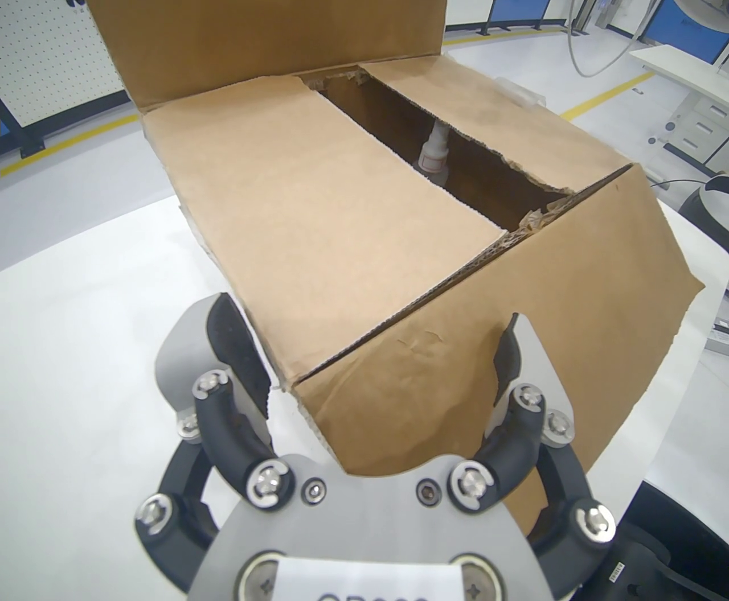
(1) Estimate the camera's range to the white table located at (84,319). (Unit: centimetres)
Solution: ~27 centimetres
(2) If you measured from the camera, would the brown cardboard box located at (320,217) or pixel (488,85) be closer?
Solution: the brown cardboard box located at (320,217)
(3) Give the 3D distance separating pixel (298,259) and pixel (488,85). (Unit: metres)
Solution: ~0.28 metres
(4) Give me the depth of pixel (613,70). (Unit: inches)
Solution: ~111 inches
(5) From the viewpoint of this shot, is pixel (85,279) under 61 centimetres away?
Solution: yes
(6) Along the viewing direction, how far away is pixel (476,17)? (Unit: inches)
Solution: ~103 inches
